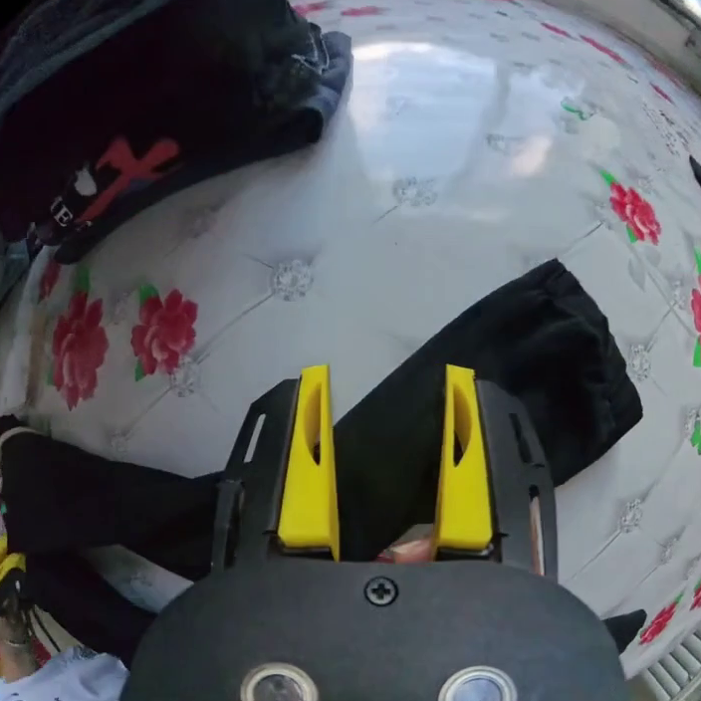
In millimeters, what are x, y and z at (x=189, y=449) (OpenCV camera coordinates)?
(-142, 84, 212)

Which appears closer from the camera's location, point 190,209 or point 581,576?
point 581,576

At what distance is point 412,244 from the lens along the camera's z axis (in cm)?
21.2

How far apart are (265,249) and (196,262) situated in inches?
2.89

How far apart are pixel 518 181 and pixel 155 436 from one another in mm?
419

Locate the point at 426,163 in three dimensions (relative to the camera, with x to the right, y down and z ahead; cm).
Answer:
(6.9, -17.6, 22.4)

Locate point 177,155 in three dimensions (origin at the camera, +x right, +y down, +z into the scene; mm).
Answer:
(-172, -195, 210)

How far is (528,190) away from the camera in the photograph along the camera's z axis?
208mm

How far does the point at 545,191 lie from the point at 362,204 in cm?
17.9

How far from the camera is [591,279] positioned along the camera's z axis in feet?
0.62

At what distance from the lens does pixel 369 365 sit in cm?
20.1

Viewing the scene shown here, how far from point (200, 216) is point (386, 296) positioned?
0.690 feet

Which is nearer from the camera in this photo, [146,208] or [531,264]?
[531,264]

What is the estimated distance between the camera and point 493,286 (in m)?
0.20

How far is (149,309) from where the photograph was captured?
240mm

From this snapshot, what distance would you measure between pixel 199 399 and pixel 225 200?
0.20m

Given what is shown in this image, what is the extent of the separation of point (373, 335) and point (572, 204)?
9.48 inches

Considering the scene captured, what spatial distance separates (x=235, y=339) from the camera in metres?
0.22

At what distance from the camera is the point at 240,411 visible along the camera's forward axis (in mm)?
209

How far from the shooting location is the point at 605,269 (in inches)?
7.39
